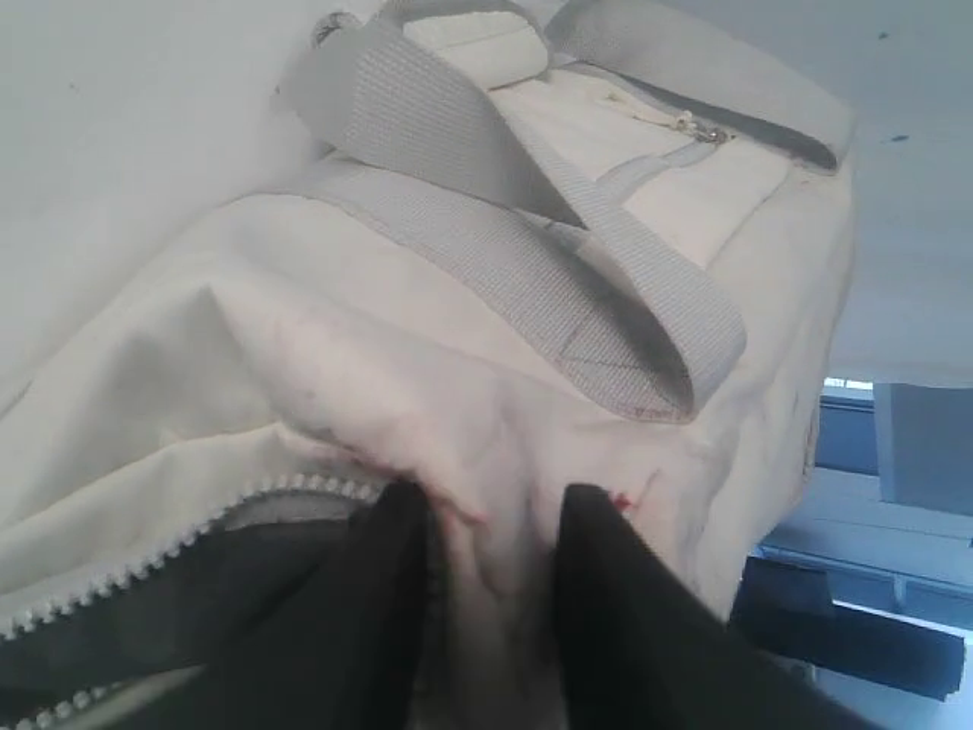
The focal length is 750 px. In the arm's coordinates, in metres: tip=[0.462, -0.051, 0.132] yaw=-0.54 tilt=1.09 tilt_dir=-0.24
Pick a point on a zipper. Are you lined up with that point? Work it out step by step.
Zipper: at (362, 493)
Spot straight below the gripper: (495, 530)
Gap right in the image ≈ -0.011 m
Gap up in the image ≈ 0.006 m
Image right, in the arm's axes = (cos(yaw), sin(yaw)) = (cos(-0.54), sin(-0.54)) = (0.858, -0.514)
Image up, in the arm's axes = (-sin(yaw), cos(yaw)) = (0.514, 0.858)
Move = gap right * image right + gap up * image up = -0.011 * (0.858, -0.514) + 0.006 * (0.514, 0.858) = (-0.006, 0.011) m
New position = tip + move = (0.462, -0.051) + (-0.006, 0.011) = (0.456, -0.040) m
Length of the move = sqrt((-0.006)^2 + 0.011^2) = 0.013 m
Lined up (within 0.02 m)? 0.013 < 0.02, so yes
